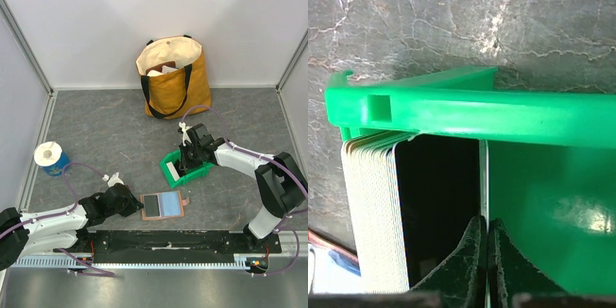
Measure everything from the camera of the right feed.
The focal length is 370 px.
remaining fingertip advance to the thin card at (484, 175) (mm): 31
